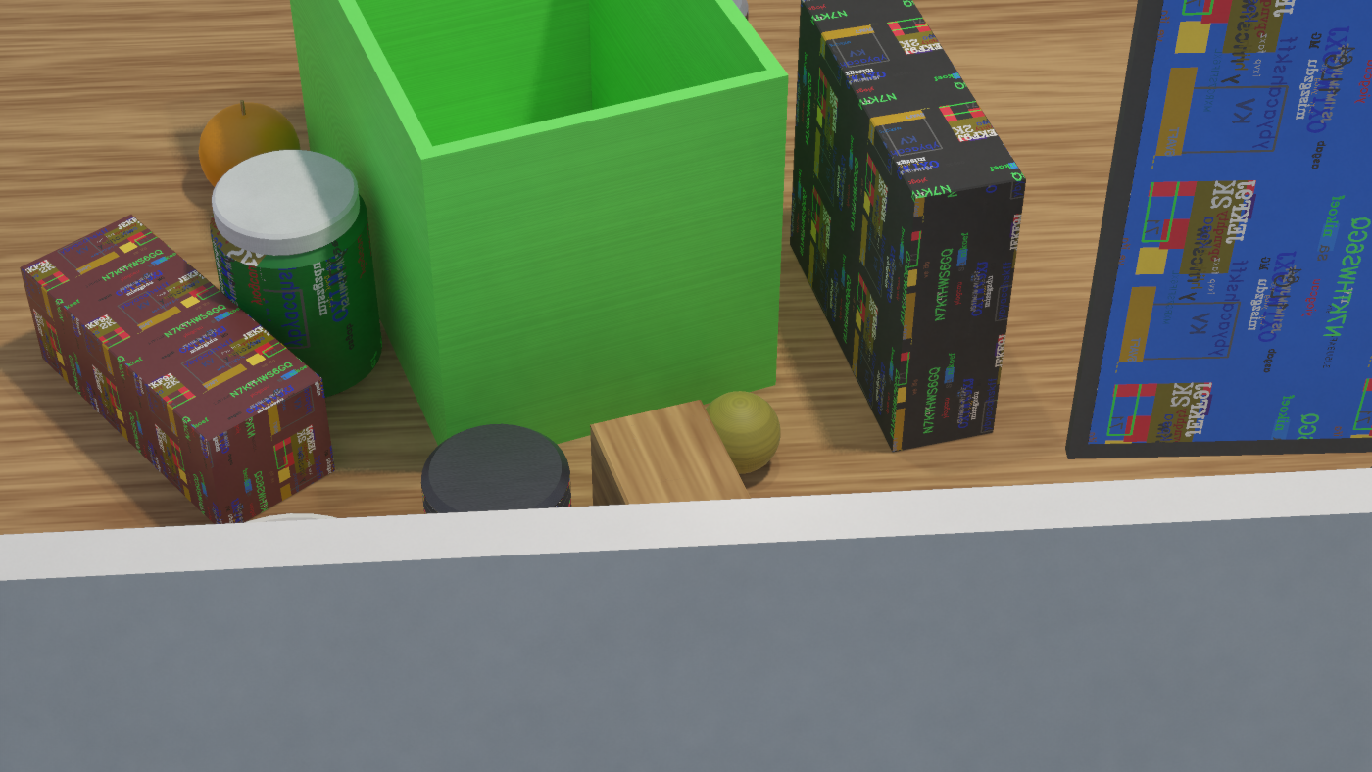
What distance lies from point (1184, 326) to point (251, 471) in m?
0.502

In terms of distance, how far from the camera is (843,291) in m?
1.335

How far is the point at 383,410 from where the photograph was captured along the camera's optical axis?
52.00 inches

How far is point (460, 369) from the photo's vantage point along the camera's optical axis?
123.5 cm

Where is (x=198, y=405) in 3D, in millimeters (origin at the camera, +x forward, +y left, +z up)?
(1219, 261, -10)

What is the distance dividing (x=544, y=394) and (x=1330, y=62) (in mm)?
478

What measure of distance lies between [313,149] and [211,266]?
0.106 metres

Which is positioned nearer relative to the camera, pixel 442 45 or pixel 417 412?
pixel 417 412

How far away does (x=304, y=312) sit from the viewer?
1275 millimetres

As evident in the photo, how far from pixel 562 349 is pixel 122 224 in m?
0.283

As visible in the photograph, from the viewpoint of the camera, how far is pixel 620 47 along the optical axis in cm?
143.2

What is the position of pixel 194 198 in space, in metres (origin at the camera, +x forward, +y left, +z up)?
(1.468, 0.317, 0.121)

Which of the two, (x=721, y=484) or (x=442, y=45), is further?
(x=442, y=45)

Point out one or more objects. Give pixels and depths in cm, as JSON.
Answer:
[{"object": "jar", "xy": [301, 260], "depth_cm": 125.3}, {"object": "ball", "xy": [746, 429], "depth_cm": 125.2}]

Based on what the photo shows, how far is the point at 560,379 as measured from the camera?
1.269 metres

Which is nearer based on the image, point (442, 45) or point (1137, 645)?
point (1137, 645)

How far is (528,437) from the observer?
1146mm

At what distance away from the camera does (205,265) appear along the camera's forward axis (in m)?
1.418
